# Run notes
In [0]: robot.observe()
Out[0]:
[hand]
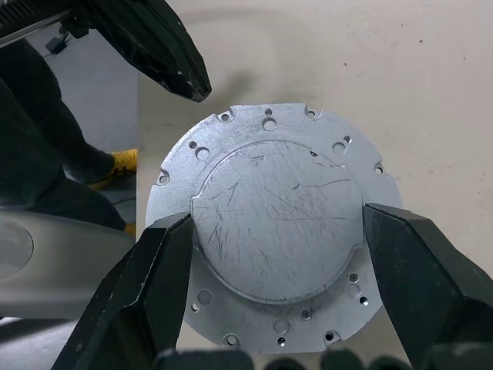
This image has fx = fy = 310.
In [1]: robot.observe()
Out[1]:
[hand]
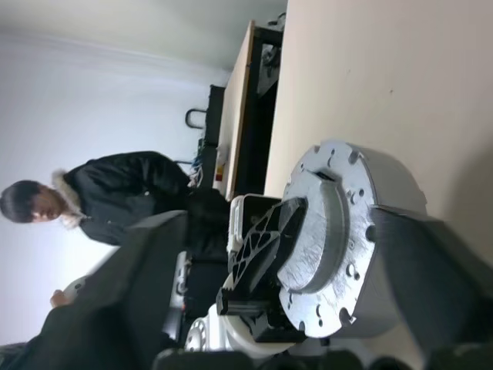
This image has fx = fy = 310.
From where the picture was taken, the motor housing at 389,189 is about 11.7 cm away.
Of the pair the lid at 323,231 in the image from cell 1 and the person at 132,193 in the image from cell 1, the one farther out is the person.
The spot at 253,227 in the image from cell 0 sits 9.7 cm from the camera.
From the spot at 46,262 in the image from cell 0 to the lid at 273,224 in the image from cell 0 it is 26.5 cm.
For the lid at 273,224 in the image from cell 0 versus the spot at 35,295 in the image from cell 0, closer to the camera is the lid at 273,224 in the image from cell 0.
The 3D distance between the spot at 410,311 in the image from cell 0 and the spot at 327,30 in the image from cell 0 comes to 20.4 cm.
